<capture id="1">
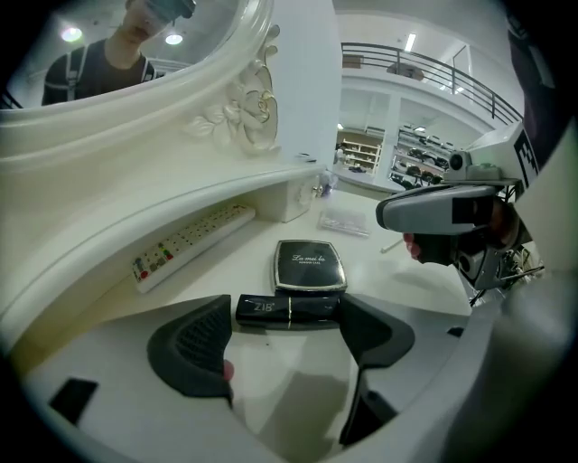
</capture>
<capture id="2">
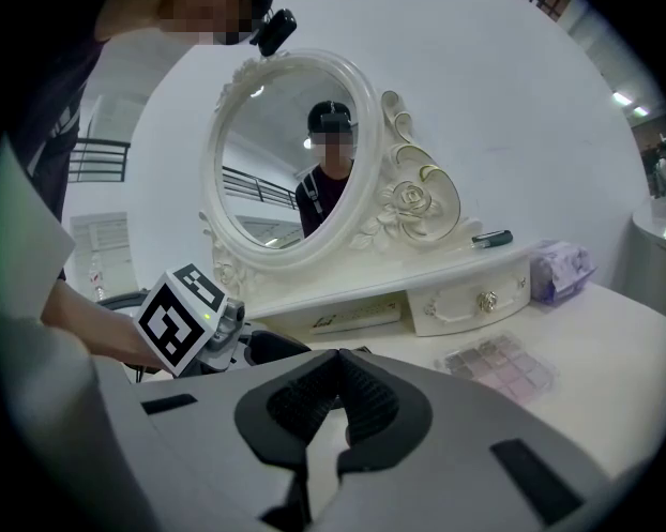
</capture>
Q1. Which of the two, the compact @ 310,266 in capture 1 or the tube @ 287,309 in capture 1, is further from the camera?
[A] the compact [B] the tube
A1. [A]

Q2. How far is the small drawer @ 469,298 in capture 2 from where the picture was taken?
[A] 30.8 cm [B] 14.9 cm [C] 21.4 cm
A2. [B]

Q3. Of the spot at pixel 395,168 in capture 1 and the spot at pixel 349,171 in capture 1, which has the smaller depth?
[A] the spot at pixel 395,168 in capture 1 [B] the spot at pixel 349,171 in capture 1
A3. [B]

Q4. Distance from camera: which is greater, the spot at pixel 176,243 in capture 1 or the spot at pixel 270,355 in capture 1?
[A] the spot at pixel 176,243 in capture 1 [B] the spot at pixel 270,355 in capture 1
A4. [A]

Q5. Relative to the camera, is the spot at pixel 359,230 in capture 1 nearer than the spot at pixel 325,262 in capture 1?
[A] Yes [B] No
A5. [B]

